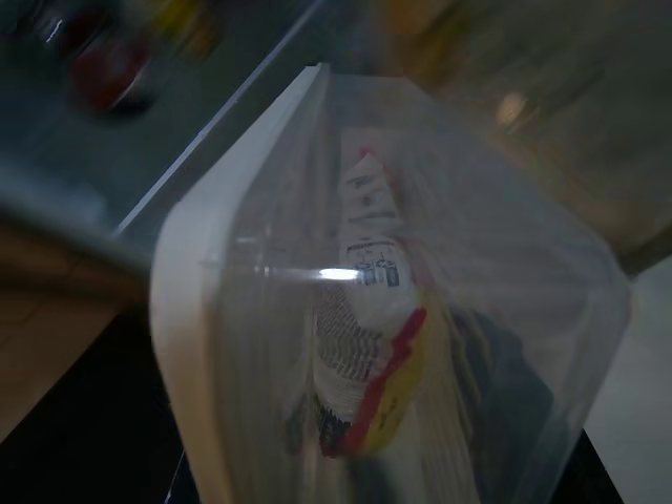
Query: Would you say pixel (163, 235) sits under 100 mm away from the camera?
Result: yes
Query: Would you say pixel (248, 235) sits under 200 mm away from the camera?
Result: yes
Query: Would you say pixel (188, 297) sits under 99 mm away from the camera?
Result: yes
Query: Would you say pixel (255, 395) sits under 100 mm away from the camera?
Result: yes
